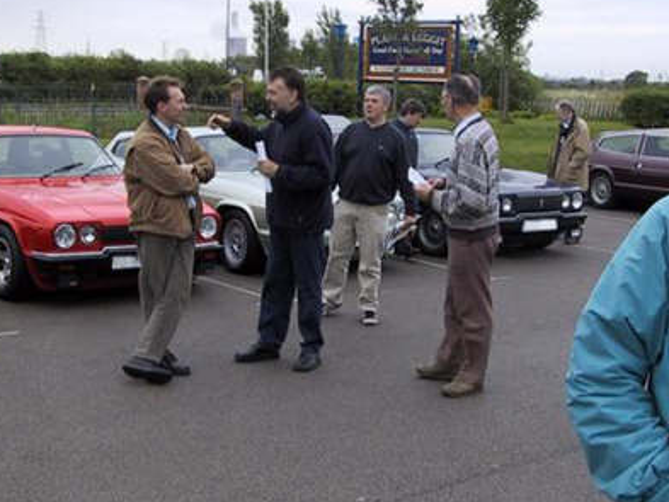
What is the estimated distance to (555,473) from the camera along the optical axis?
4.61 meters

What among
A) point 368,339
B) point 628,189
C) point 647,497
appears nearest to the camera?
point 647,497

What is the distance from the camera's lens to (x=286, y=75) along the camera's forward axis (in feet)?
19.9

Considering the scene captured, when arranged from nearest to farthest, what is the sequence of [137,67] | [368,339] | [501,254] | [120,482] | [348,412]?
[120,482] → [348,412] → [368,339] → [501,254] → [137,67]

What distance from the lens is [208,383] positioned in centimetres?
593

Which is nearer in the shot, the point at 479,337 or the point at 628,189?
the point at 479,337

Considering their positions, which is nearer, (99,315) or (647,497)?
(647,497)

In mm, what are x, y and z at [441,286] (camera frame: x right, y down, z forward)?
(1101, 365, 9338)

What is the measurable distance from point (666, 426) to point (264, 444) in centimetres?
314

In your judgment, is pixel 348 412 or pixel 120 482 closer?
pixel 120 482

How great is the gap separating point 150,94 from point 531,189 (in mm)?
6354

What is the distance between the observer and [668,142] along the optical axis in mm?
16202

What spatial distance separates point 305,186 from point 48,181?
383cm

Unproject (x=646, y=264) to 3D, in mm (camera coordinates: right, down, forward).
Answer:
(684, 29, 2000)

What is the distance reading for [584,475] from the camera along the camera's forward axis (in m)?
4.60

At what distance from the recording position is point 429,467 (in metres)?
4.64

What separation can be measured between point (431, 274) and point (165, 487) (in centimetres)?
604

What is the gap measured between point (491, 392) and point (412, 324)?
1.84m

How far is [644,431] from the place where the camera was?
1986mm

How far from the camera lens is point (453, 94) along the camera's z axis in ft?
18.8

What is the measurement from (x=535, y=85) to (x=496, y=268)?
42.3 meters

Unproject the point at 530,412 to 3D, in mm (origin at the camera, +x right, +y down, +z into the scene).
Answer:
(1185, 978, 5537)

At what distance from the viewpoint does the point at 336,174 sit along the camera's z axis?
25.4 ft
